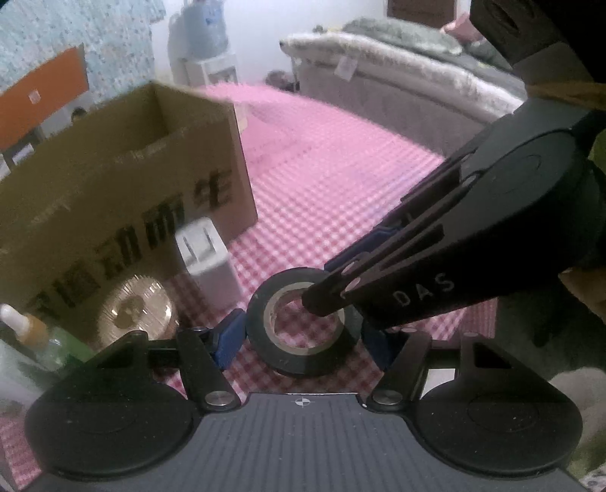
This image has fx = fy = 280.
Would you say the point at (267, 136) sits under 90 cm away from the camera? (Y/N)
Y
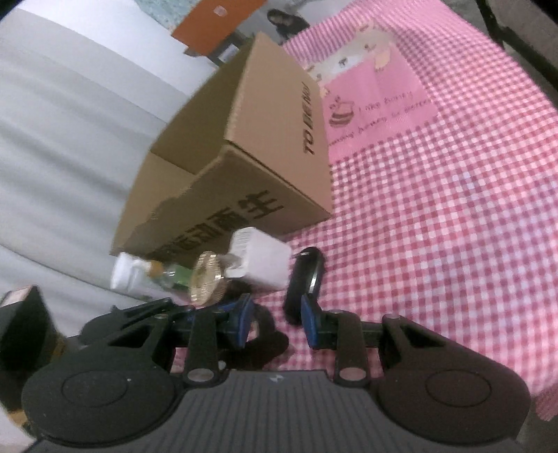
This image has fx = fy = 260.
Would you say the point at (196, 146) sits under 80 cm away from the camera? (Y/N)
Y
